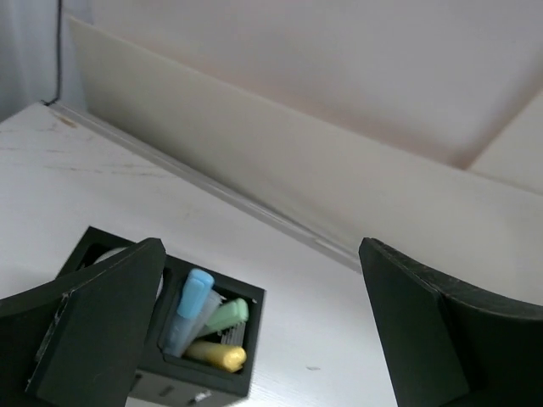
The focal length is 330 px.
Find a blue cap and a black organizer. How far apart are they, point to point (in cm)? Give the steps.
Blue cap: pixel (198, 284), depth ≈ 31.0 cm
Black organizer: pixel (166, 381), depth ≈ 27.9 cm
Gap in the image plane ≈ 7.9 cm
Depth gap = 31.0 − 27.9 = 3.1 cm
Straight-line distance = √(gap in the image plane² + depth gap²) = √(7.9² + 3.1²) = 8.5 cm
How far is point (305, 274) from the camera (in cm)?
56.8
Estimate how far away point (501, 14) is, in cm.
33.8
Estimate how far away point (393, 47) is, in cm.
38.8
